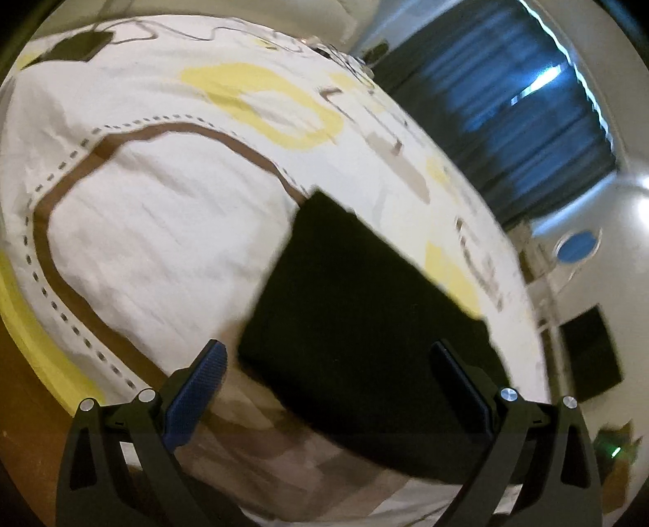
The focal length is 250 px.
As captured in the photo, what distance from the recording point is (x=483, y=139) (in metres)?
2.30

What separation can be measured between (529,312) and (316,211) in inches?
54.77

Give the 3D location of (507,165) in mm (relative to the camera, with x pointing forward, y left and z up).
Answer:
(2356, -2280, 1242)

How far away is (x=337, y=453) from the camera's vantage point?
0.418 feet

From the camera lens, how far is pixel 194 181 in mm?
158

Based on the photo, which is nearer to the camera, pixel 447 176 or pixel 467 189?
pixel 447 176

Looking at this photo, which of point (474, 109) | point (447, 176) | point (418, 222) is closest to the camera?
point (418, 222)

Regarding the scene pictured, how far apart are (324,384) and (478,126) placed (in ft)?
10.63

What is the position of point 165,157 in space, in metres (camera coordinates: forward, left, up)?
(0.148, 0.118, 0.079)

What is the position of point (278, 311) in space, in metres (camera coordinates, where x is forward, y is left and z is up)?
(0.137, 0.025, -0.026)

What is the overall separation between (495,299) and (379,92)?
1187 mm

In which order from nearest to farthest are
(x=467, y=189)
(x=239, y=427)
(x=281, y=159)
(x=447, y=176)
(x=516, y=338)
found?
(x=239, y=427)
(x=281, y=159)
(x=516, y=338)
(x=447, y=176)
(x=467, y=189)

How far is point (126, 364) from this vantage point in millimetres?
99

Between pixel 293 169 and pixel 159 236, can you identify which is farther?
pixel 293 169

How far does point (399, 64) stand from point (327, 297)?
308.8 centimetres

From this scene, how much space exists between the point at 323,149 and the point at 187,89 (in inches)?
7.75

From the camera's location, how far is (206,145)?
183 mm

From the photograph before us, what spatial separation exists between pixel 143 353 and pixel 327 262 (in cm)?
13.0

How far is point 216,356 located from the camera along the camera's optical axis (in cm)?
9.6

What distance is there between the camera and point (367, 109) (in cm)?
63.9

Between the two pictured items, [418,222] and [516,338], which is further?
[516,338]

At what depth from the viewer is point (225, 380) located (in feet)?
0.38

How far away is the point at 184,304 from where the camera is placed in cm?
11.9
